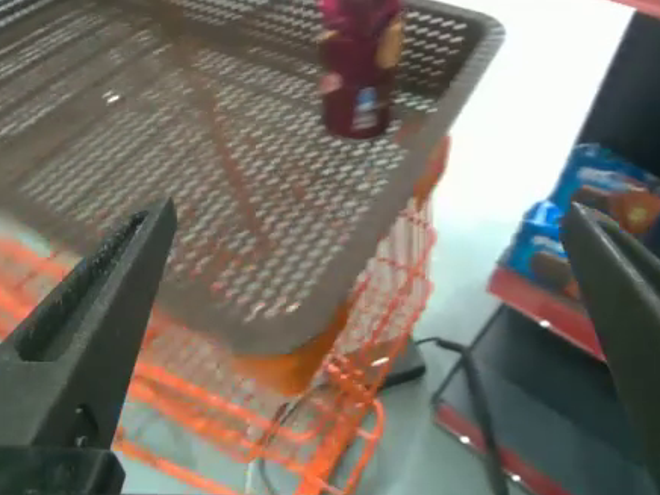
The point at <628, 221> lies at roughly 26 in from the camera.
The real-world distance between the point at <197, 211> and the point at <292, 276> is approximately 4 in.
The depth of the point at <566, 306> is 26 in.
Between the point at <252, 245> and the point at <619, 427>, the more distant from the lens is the point at <619, 427>.
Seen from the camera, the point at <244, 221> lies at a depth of 15 in.
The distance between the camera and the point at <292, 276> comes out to 13 in.
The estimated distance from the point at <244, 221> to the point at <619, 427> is 33 in.
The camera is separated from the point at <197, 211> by 15 in.
